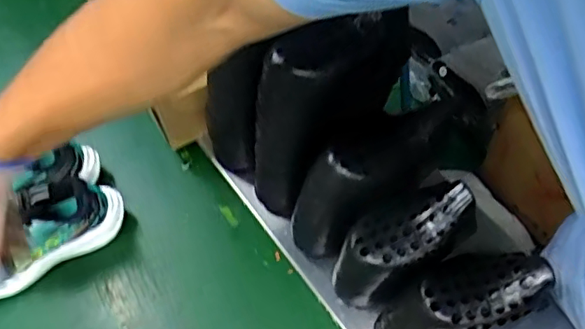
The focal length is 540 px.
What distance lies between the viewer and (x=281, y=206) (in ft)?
2.259

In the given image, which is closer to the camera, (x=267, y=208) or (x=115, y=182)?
(x=267, y=208)

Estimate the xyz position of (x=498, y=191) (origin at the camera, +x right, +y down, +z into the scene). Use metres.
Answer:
(0.570, 0.074, 1.497)

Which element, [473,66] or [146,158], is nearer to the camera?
[146,158]

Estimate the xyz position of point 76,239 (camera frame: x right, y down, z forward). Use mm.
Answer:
(-281, 98, 706)

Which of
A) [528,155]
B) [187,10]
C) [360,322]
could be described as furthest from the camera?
[528,155]

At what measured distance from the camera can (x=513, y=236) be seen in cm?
144.1

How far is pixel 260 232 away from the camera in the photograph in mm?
727

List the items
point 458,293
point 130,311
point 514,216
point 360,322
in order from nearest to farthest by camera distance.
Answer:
point 458,293
point 360,322
point 130,311
point 514,216

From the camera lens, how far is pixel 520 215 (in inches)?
57.53

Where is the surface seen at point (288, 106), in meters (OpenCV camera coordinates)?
(-0.004, -0.061, 0.565)

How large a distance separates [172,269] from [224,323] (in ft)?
0.364

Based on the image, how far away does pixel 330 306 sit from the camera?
628 mm

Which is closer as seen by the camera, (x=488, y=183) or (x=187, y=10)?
(x=187, y=10)

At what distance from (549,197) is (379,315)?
0.853 m

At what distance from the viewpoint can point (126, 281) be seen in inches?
27.51

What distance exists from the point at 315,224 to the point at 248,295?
0.492ft

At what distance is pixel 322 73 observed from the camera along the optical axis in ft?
1.678

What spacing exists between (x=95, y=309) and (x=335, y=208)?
342 millimetres

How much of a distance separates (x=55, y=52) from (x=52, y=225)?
1.188 ft

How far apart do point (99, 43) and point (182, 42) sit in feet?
0.178

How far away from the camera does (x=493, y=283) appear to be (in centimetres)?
48.6

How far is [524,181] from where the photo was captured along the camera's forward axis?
138.2cm
